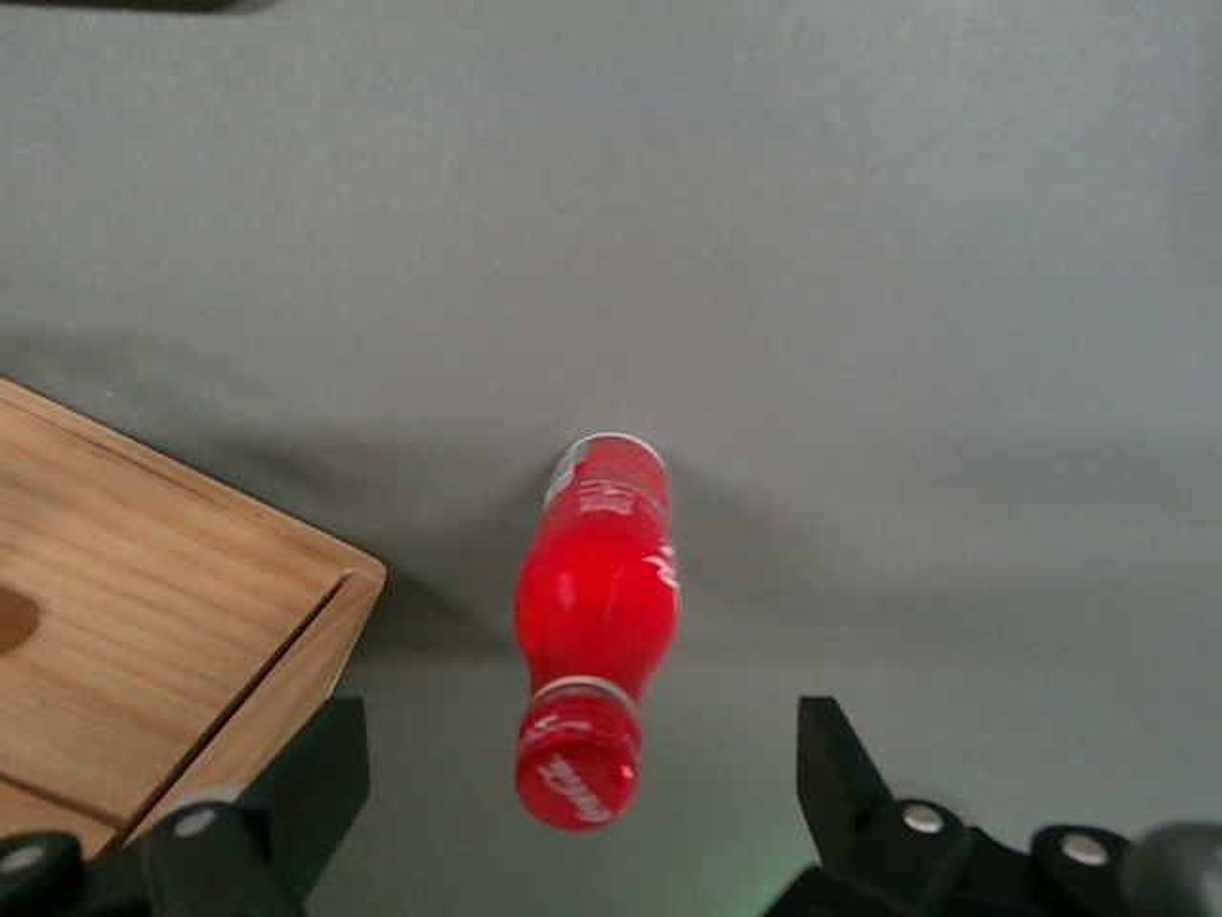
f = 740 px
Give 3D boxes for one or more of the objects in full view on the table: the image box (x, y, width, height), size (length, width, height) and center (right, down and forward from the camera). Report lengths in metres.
- red bottle: [516, 434, 164, 395], [0.046, 0.039, 0.182], [-0.003, 0.032, 0.242] m

